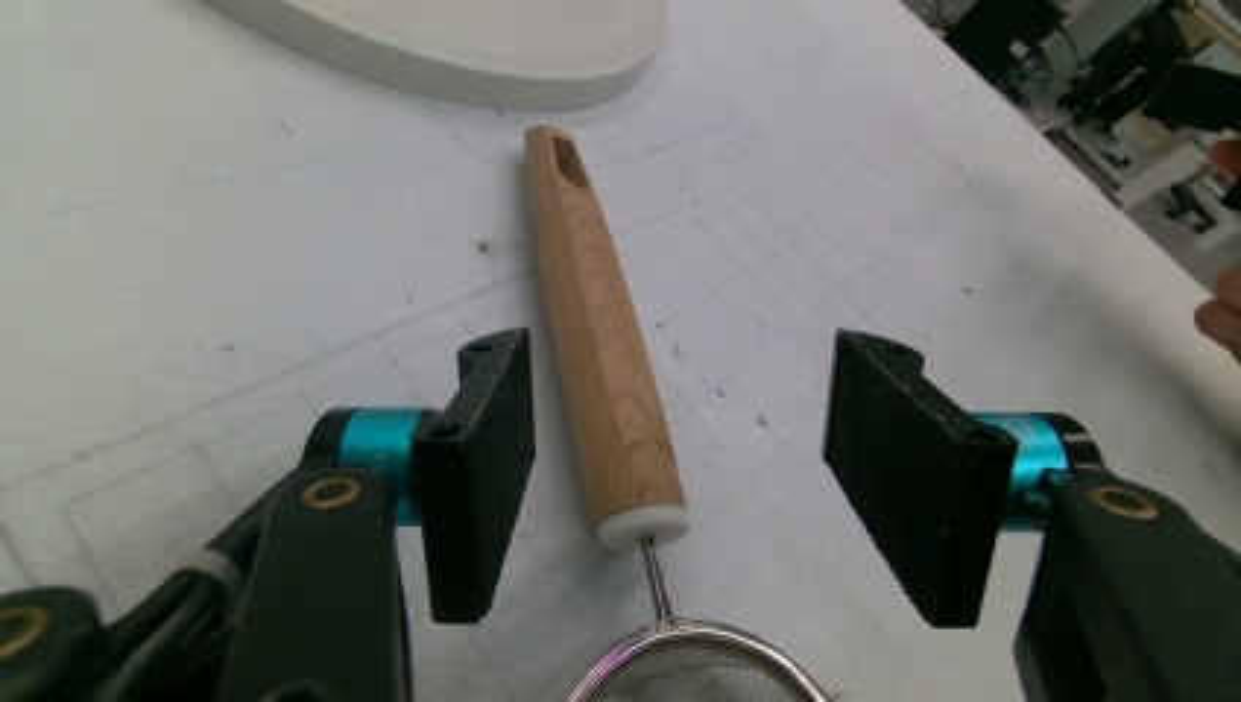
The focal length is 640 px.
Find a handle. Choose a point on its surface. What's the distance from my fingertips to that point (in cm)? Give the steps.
Where the fingertips would meet: pixel (675, 393), depth: about 11.4 cm
Handle: pixel (604, 334), depth: about 14.9 cm
Forward = object depth - fingertip depth = 14.9 - 11.4 = 3.5 cm
Right of the fingertips: about -1.3 cm
Down from the fingertips: about -1.1 cm
Straight-line distance = sqrt(forward^2 + right^2 + down^2) = sqrt(3.5^2 + (-1.3)^2 + (-1.1)^2) = 3.9 cm
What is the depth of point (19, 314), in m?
0.111
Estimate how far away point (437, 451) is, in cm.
6.8
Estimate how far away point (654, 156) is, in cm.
22.8
